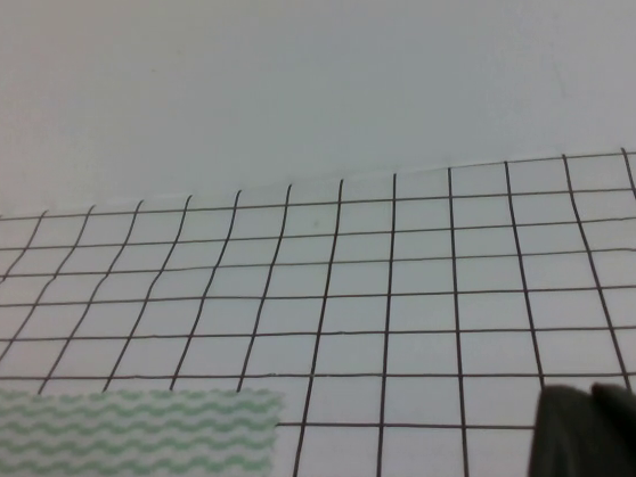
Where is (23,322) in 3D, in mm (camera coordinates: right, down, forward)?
(-247, 71, 580)

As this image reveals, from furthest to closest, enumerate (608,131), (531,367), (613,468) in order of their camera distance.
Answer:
(608,131) → (531,367) → (613,468)

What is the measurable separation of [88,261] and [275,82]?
239mm

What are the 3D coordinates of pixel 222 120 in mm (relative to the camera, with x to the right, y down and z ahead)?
(-90, -113, 658)

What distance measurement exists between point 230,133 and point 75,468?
0.341 m

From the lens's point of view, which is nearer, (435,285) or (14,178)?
(435,285)

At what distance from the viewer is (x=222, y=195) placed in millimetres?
697

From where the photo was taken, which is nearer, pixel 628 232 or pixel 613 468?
pixel 613 468

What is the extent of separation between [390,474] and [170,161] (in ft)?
1.334

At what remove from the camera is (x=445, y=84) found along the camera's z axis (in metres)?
0.618

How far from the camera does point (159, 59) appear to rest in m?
0.625

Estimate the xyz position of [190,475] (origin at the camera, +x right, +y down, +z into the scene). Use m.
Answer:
(-0.078, 0.146, 0.425)

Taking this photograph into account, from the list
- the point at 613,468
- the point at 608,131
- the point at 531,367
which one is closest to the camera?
the point at 613,468

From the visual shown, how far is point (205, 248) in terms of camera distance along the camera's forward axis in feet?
2.060

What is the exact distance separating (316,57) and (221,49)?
0.084m

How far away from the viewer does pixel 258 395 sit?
0.470 metres

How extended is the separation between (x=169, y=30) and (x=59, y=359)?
0.292 meters

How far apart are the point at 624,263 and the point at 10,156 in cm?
57.7

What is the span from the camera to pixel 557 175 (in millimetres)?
626

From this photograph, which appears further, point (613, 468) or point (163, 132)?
point (163, 132)

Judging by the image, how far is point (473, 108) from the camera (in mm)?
630

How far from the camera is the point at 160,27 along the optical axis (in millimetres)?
606

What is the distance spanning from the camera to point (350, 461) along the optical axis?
0.415 m
